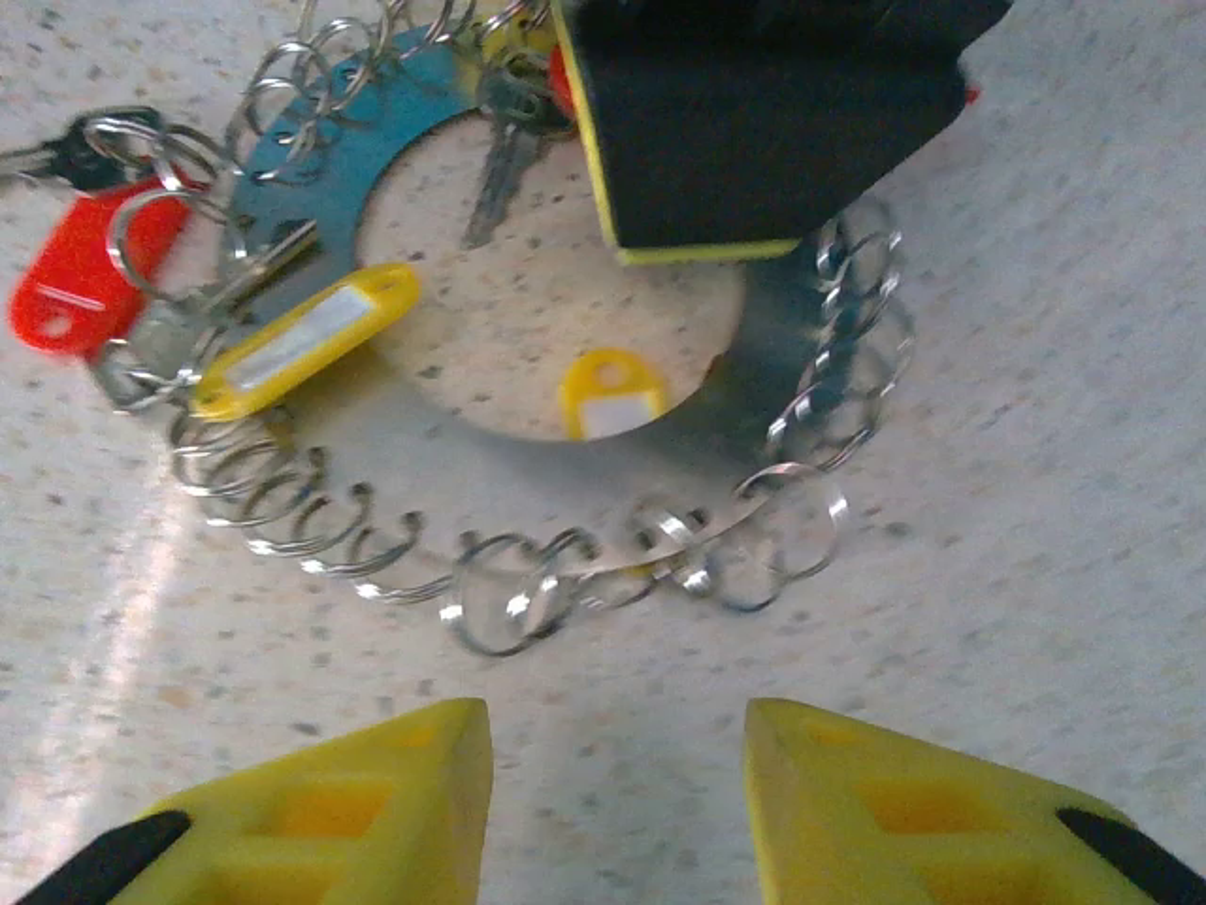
longest dimension the yellow-tagged key located at [309, 340]
[A] 2 centimeters
[B] 5 centimeters
Answer: [B]
If you measured straight from the yellow-tagged key located at [309, 340] to the red-tagged key located at [87, 274] with a ruler, what would you get in centimetres?
Answer: 5 centimeters
